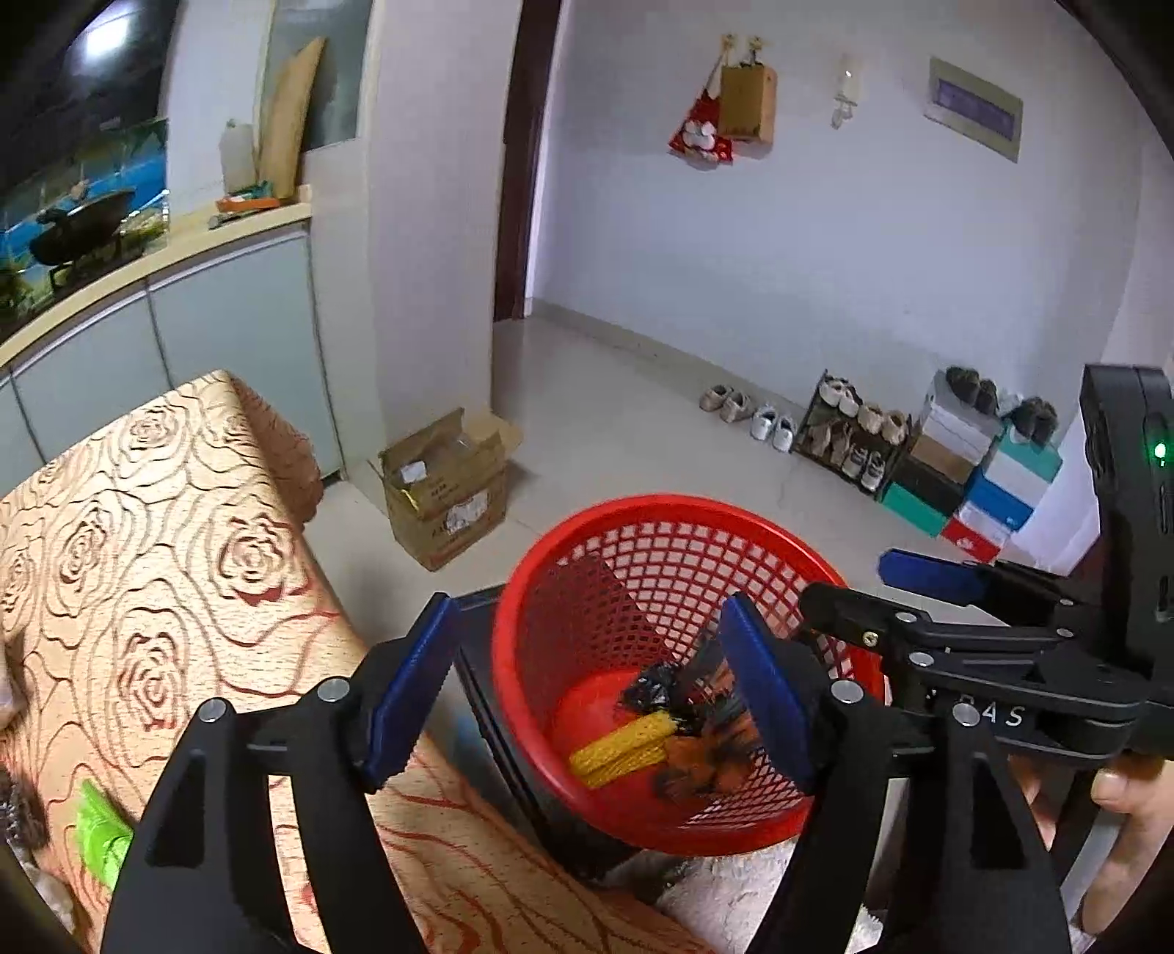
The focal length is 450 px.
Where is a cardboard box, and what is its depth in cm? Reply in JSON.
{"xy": [448, 492], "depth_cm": 92.4}
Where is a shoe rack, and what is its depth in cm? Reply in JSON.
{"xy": [852, 433], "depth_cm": 141.3}
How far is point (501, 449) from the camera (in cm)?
101.4
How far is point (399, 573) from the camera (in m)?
0.98
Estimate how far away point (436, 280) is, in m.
0.80
